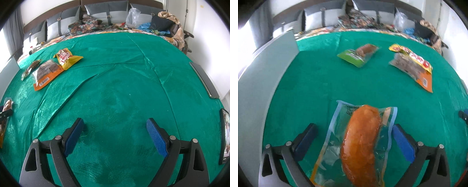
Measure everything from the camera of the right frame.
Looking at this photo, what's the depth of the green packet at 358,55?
18.9 centimetres from the camera.

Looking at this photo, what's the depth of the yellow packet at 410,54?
21.3 centimetres from the camera.

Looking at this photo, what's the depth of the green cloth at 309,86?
15.4 centimetres from the camera.

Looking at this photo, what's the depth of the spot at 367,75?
16.8 centimetres from the camera.

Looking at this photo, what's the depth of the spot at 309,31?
75.5 centimetres from the camera.

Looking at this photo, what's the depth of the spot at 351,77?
16.4 centimetres from the camera.

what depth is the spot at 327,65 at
18.9 centimetres or so.

